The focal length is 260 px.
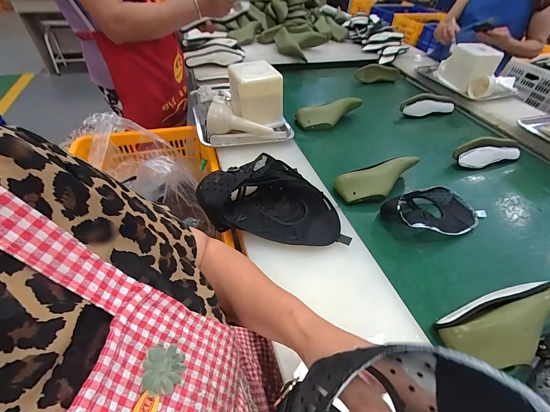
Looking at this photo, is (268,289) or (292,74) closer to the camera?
(268,289)

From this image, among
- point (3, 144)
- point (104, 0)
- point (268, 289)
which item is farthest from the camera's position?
point (104, 0)

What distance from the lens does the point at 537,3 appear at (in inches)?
49.49

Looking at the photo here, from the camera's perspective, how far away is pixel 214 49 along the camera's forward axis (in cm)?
131.1

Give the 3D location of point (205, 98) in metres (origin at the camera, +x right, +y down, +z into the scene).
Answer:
(-0.269, -0.422, 1.031)

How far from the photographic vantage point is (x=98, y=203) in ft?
0.685

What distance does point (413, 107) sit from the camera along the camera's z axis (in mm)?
1123

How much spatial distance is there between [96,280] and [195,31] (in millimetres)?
1544

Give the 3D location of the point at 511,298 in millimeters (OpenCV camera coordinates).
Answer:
(441, 172, 492)

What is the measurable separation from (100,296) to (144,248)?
5.5cm

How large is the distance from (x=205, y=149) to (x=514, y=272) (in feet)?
3.162

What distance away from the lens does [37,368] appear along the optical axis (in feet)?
0.489

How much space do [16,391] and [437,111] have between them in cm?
142.7

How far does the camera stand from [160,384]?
0.207 metres

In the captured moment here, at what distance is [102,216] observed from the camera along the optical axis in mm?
212

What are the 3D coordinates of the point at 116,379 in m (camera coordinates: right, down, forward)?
(-0.114, 0.125, 0.190)

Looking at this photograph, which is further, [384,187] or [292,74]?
[292,74]

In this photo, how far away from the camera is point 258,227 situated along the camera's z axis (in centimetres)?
55.2

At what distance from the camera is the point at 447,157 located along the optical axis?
0.922 meters

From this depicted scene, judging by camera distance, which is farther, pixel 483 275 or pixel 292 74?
pixel 292 74

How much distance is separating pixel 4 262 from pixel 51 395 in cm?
8.5

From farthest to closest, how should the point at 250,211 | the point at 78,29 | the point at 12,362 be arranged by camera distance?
the point at 78,29 > the point at 250,211 > the point at 12,362

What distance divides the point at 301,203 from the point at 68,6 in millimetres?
892
